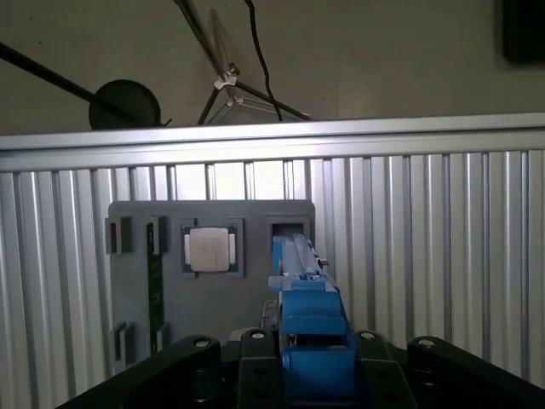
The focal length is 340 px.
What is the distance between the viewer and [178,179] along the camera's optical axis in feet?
1.14

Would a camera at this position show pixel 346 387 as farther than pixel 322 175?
No

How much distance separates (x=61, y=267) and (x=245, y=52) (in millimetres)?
1005

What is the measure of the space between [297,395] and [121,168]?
12.18 inches

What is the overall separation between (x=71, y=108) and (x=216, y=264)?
1115 millimetres

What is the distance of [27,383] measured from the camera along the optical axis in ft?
1.11

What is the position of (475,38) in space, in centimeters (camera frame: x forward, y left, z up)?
(114.3, -69.7, 58.4)

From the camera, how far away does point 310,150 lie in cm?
34.9

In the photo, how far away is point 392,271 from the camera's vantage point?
347mm

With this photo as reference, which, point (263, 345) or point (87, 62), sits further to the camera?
point (87, 62)

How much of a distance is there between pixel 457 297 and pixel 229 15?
3.786ft

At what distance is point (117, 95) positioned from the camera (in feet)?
3.58

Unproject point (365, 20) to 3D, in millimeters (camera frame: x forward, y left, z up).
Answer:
(1149, -321, 646)

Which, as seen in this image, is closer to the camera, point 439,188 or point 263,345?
point 263,345

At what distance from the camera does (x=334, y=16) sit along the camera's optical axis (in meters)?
1.15

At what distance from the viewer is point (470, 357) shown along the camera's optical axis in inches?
4.04

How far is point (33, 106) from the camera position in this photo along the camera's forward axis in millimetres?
1147

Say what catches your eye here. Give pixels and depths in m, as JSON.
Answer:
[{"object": "chip", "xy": [210, 249], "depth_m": 0.316}, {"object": "tray", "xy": [170, 263], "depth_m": 0.329}]
